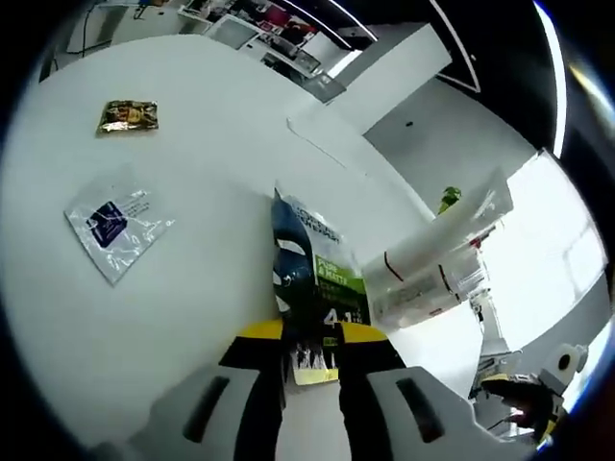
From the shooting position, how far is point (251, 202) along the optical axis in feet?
0.539

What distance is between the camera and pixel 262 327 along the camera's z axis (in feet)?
0.308

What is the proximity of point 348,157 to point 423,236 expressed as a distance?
0.349m

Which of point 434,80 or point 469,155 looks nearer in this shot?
point 469,155

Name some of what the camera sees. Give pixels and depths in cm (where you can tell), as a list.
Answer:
- white table (192, 317): 8.7 cm
- gold packet (127, 116)
- dark green sachet (312, 279)
- clear packet (115, 226)

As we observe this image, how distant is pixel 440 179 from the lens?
2.258 m

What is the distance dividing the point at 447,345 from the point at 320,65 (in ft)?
14.449

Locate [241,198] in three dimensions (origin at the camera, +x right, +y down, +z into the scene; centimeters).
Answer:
(-5.8, -2.6, 16.0)

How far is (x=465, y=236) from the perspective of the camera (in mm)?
150

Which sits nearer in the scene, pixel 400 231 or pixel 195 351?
pixel 195 351

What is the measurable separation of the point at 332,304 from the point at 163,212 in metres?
0.137

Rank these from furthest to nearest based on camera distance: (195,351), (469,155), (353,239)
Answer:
(469,155) > (353,239) > (195,351)

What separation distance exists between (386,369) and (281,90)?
618mm

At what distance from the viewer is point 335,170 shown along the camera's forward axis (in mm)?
349

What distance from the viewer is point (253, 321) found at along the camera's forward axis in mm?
109

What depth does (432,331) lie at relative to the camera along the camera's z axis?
272 millimetres

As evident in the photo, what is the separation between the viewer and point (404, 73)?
1904 mm

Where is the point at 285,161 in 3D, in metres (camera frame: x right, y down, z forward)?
(-0.032, -0.085, 0.243)
